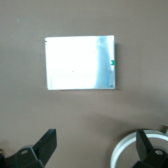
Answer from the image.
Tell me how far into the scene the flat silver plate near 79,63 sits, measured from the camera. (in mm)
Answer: 253 millimeters
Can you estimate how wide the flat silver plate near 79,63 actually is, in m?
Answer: 0.130 meters
